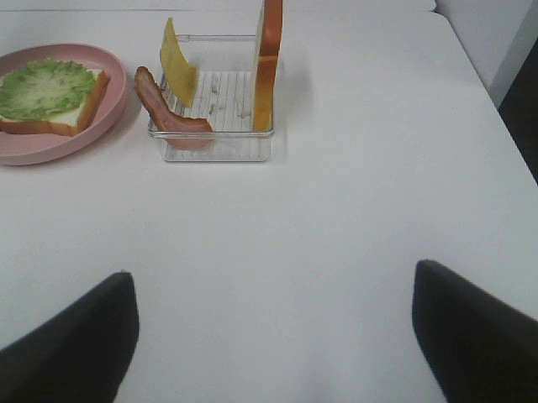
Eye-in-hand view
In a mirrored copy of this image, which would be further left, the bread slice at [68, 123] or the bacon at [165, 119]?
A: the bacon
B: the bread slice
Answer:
A
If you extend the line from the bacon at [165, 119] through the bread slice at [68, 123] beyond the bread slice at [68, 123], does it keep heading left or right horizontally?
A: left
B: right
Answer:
A
